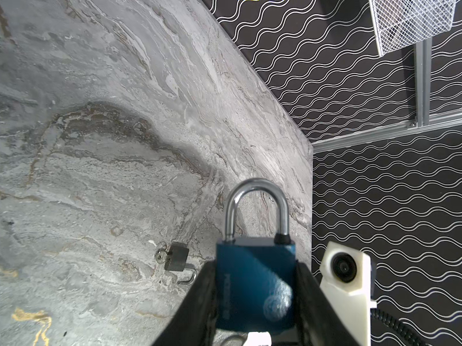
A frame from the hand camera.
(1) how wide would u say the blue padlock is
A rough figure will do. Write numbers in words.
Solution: thirty-five millimetres
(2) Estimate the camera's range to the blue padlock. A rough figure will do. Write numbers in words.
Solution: eighty-six millimetres
